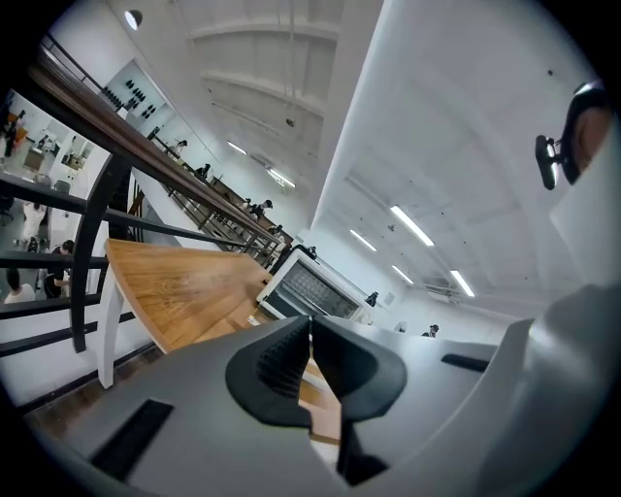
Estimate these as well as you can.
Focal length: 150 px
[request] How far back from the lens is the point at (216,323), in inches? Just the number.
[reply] 11.2
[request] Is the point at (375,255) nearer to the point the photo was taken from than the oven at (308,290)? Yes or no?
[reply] No.
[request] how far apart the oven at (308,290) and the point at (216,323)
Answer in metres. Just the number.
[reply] 0.333
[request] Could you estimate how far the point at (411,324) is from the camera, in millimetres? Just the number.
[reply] 4432
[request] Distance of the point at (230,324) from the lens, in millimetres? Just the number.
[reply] 317
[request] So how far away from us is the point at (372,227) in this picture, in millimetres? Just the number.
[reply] 4901
